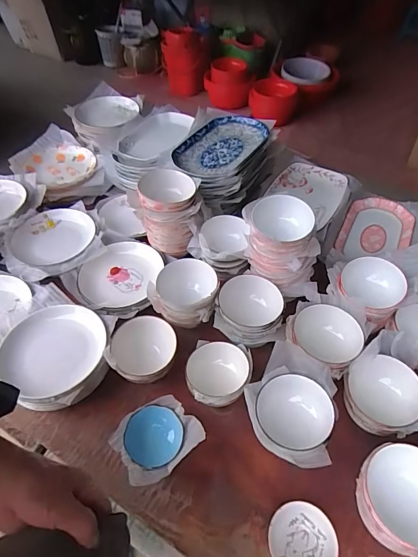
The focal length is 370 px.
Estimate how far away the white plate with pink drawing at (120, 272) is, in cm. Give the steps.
Opposite edges: (79, 269), (162, 269)
True span ≈ 20.0 cm
Span in the image = 162 − 79 = 83 px
Depth = focal length × true span / span in the image = 370 × 20.0 / 83 = 89.2 cm
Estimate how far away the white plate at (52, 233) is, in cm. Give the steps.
Opposite edges: (11, 252), (95, 224)
True span ≈ 22.9 cm
Span in the image = √((95 − 11)² + (252 − 224)²) = 89 px
Depth = focal length × true span / span in the image = 370 × 22.9 / 89 = 95.2 cm
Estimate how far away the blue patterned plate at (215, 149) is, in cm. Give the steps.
Opposite edges: (191, 175), (260, 120)
True span ≈ 24.9 cm
Span in the image = √((260 − 191)² + (175 − 120)²) = 88 px
Depth = focal length × true span / span in the image = 370 × 24.9 / 88 = 104.7 cm
